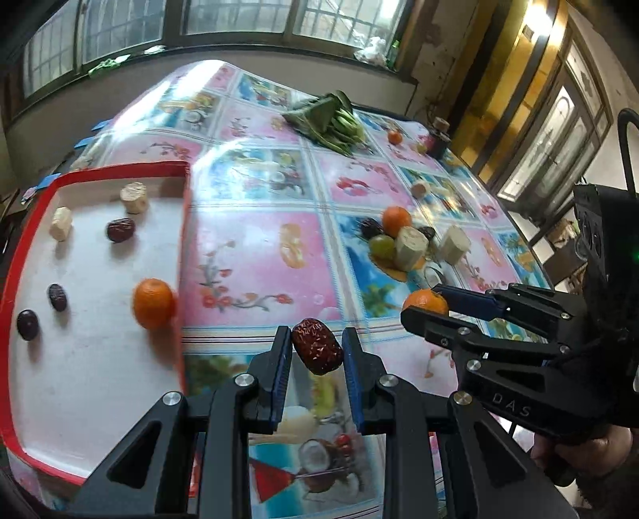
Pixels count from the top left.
How far back from the lens is the surface at column 356, row 293, in inches? It's about 8.4 in away.
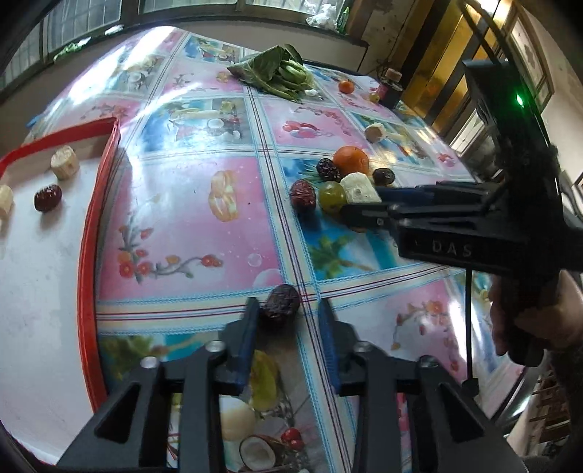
How far back from the lens is the surface at column 412, row 388, in inches? It's about 2.4 in away.
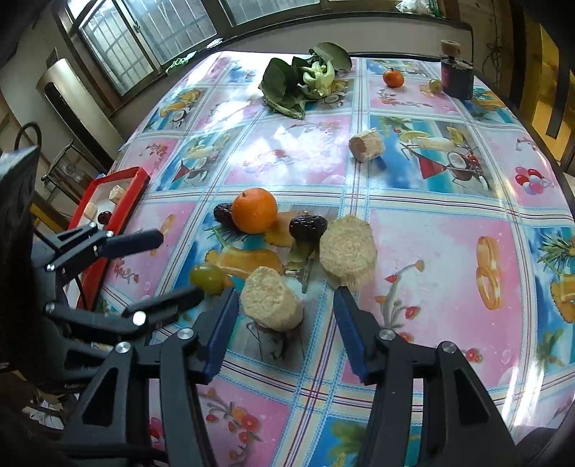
How far back from the lens is the surface at column 360, row 412, in inches? It's about 3.5 in away.
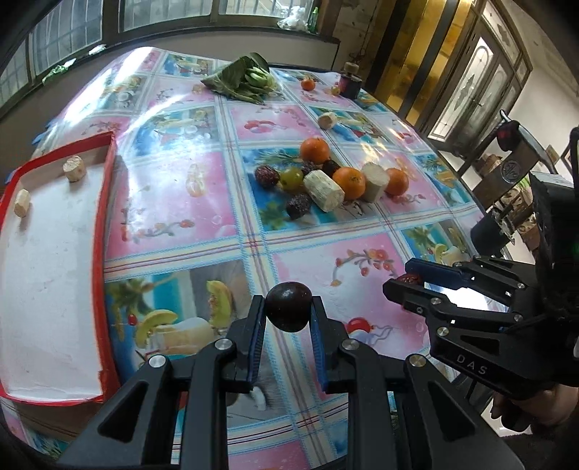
How far back from the lens is the surface at column 444, row 283, in inches? It's about 5.8 in away.
